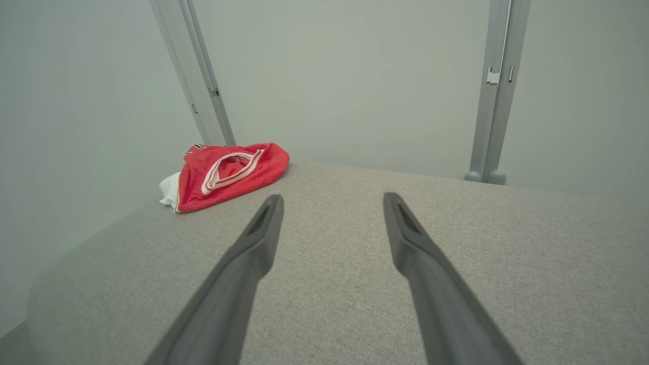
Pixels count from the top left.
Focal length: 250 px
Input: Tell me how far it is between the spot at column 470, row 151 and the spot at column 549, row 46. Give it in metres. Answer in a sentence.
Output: The straight-line distance between the spot at column 470, row 151 and the spot at column 549, row 46 is 0.266 m.
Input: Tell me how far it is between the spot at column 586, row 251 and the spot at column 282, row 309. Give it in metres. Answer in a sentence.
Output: The straight-line distance between the spot at column 586, row 251 and the spot at column 282, row 309 is 0.314 m.
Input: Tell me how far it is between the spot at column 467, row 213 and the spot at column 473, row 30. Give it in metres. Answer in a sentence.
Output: The straight-line distance between the spot at column 467, row 213 and the spot at column 473, row 30 is 0.444 m.
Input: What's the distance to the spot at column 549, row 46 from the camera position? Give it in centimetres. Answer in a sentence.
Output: The spot at column 549, row 46 has a depth from the camera of 48.4 cm.
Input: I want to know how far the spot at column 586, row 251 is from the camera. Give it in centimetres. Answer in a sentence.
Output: The spot at column 586, row 251 sits 24.6 cm from the camera.
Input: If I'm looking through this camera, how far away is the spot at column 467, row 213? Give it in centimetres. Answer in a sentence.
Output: The spot at column 467, row 213 is at a depth of 32.4 cm.
